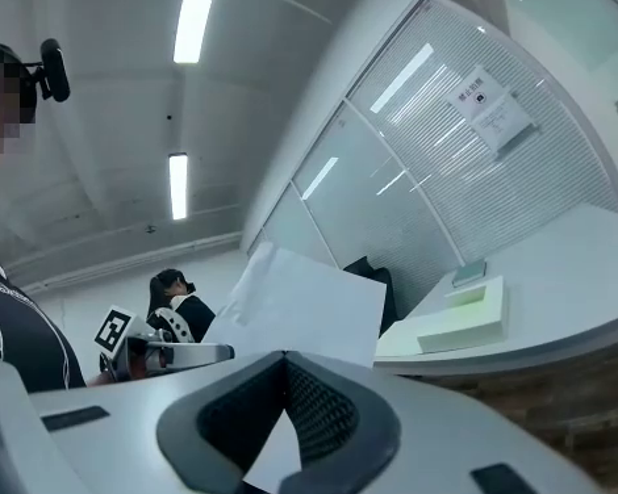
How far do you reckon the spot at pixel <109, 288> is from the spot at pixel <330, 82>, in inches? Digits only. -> 188.9
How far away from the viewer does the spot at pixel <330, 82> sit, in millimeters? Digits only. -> 1630
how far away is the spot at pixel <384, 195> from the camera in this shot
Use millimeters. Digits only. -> 1578
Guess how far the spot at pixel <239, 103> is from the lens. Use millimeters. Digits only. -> 2503
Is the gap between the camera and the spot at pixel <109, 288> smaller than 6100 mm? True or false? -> true
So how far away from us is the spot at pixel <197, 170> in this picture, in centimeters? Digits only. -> 315.7
